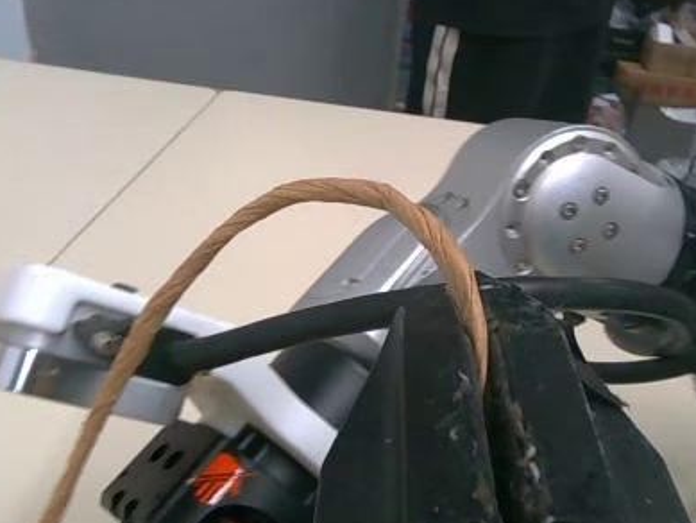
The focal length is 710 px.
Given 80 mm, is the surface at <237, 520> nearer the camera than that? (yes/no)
No
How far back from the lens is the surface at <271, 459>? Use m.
0.152 m
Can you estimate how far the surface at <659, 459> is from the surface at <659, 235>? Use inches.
6.3 in
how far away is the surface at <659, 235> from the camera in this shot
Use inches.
8.2 in
